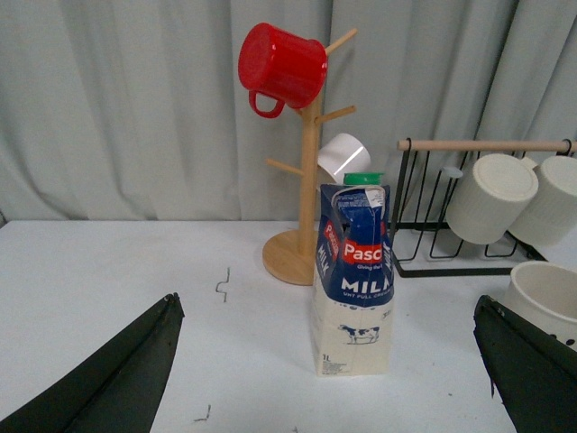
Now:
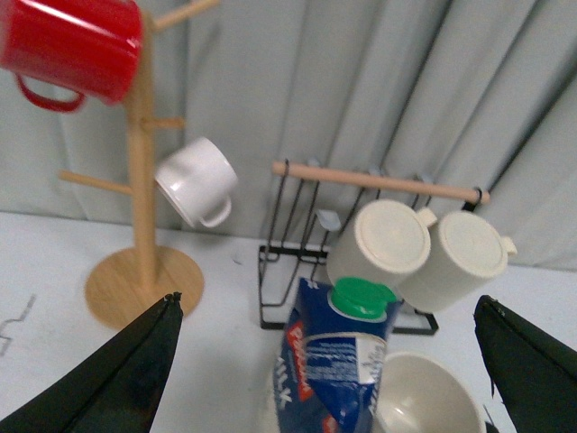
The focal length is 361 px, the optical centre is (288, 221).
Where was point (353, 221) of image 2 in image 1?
[470, 171]
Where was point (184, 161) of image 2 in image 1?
[334, 149]
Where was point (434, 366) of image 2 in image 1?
[562, 271]
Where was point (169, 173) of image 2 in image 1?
[326, 159]
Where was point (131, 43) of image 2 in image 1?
[322, 65]
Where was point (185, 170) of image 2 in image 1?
[337, 155]
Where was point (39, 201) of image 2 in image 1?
[211, 206]
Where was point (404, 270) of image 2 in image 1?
[521, 199]
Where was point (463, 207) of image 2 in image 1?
[557, 154]
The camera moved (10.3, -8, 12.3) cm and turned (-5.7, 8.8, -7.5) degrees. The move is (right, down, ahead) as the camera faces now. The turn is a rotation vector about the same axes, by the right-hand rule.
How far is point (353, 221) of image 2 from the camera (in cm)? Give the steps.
In image 1: (470, 171)
Lens distortion: small
Without the rotation = (470, 171) rotated by (5.7, -8.8, 7.5) degrees = (414, 158)
Parallax in y = 158 - 221 = -63 px
Pixels from centre = 158 - 221 = -63 px
Depth = (focal length × move down - pixels from centre × move ahead) / parallax = (361 × (-8) - (-63) × 12.3) / (-63) = (-2888 - (-774.9)) / (-63) = -2113.1 / (-63) = 33.5 cm
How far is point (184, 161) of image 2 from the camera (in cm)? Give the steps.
In image 1: (334, 149)
Lens distortion: small
Without the rotation = (334, 149) rotated by (5.7, -8.8, 7.5) degrees = (290, 115)
Parallax in x = 290 - 184 = 106 px
Pixels from centre = 290 - 288 = 2 px
Depth = (focal length × move right - pixels from centre × move ahead) / parallax = (361 × 10.3 - 2 × 12.3) / 106 = (3718.3 - 24.6) / 106 = 3693.7 / 106 = 34.8 cm
